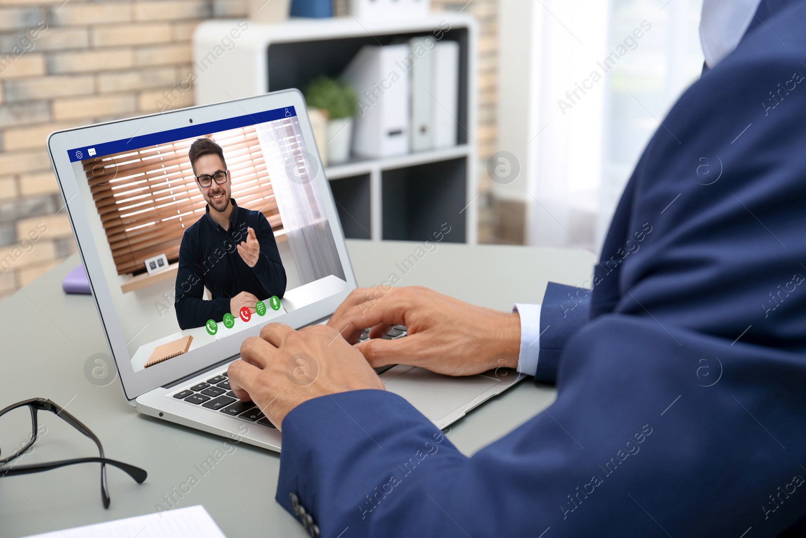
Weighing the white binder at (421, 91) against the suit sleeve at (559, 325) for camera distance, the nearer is the suit sleeve.
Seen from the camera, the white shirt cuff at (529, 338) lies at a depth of 45 inches.
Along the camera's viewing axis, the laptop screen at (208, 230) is 44 inches out.
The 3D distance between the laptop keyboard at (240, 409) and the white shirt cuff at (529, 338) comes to 12 inches.
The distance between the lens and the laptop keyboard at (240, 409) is 41 inches.
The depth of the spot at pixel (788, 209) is 30 inches.
